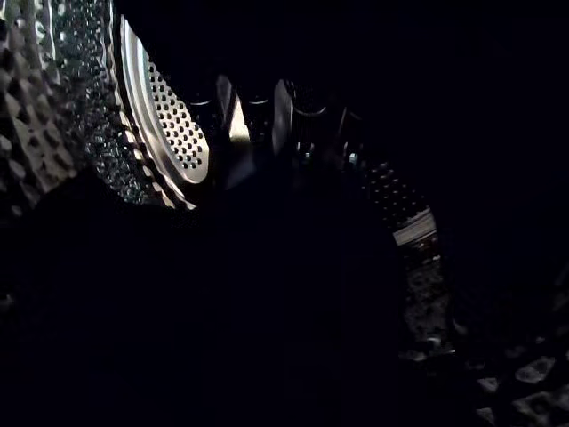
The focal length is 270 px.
Work out how far the perforated steel drum seen at [168, 134] is from the camera's viewpoint.
(A) 53.8 cm
(B) 26.0 cm
(C) 37.4 cm
(D) 18.1 cm
(C)
How far from the spot at [278, 144] is the perforated steel drum seen at [168, 134]?
(A) 50.5 cm
(B) 29.6 cm
(B)
Between the spot at [108, 198] and the spot at [295, 119], what's the distance?
(A) 5.7 cm
(B) 9.2 cm
(B)
Would you say the spot at [108, 198] sits under 4 cm away from the camera?
(A) No
(B) Yes
(A)
Depth estimate for the spot at [524, 345], please.
(A) 6.8 cm
(B) 4.8 cm
(A)
So how far away from us is the spot at [278, 144] in this picture?
(A) 14.2 cm
(B) 8.5 cm
(A)
Tell me which of the spot at [164, 141] and the spot at [340, 169] sits nearer to the lens.
(A) the spot at [340, 169]
(B) the spot at [164, 141]
(A)
